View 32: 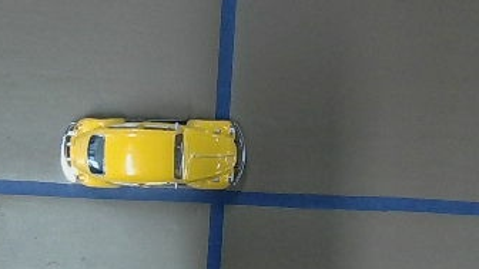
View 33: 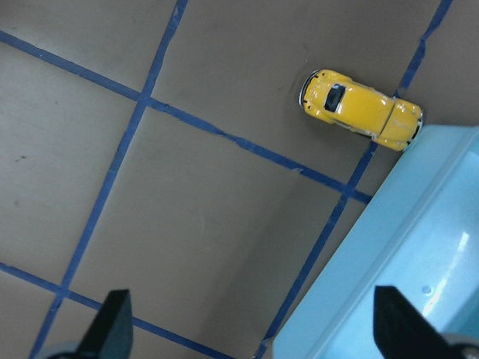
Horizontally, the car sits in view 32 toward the left.
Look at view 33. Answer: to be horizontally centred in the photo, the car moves left.
